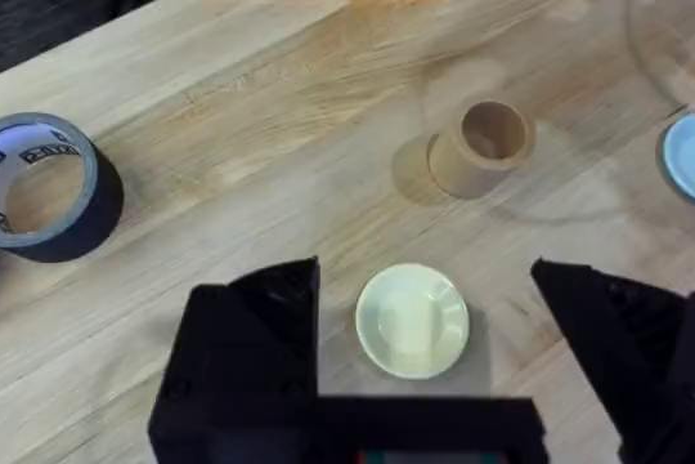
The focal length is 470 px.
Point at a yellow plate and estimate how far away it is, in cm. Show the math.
Position in the image: (412, 311)
Edges: (412, 264), (412, 378)
Apparent size = 378 − 264 = 114 px
True size ≈ 7.8 cm
Depth = focal length × true size ÷ apparent size = 470 × 7.8 ÷ 114 = 32.2 cm
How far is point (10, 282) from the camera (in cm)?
33.1
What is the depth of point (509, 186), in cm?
36.8
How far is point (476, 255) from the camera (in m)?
0.35
